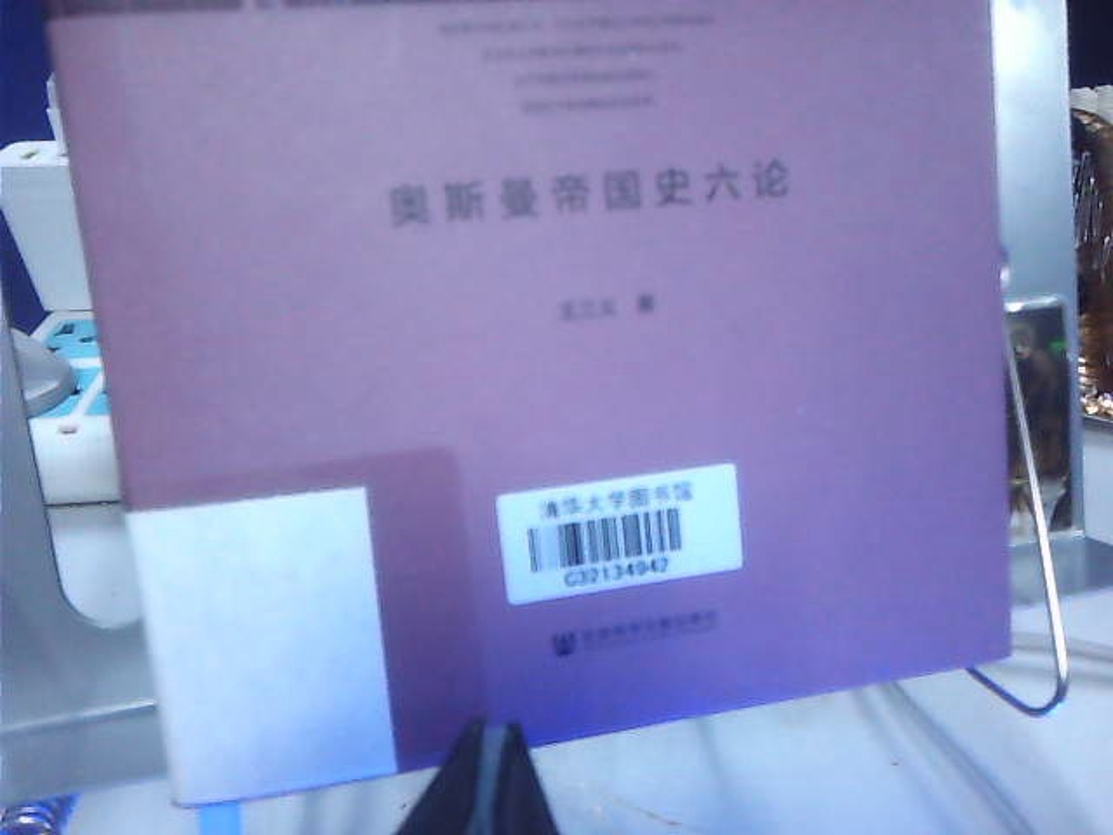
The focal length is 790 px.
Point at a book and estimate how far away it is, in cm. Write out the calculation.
Pixel: (524, 348)
Endpoints: (111, 404), (1001, 368)
Apparent size = sqrt((1001 - 111)^2 + (404 - 368)^2) = 891 px
True size ≈ 13.9 cm
Depth = focal length * true size / apparent size = 790 * 13.9 / 891 = 12.3 cm
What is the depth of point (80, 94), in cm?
11.0
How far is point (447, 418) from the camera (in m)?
0.120
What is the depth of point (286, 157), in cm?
11.5
